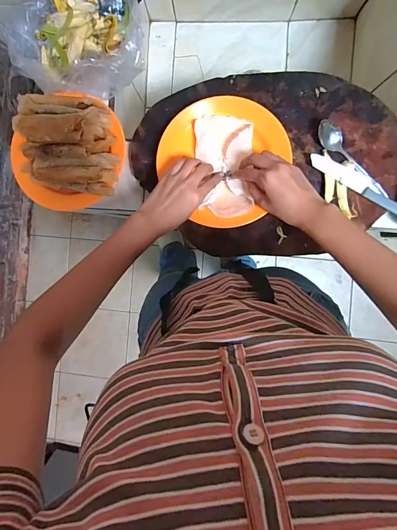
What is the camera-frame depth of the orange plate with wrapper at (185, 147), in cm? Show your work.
Edge pixels: (156, 161), (293, 161)
Actual size across the line of sight: about 22.7 cm
Size in pixels = 293 - 156 = 137 px
Focal length: about 320 px
Distance from the camera = focal length * actual size / size in pixels = 320 * 22.7 / 137 = 53.0 cm
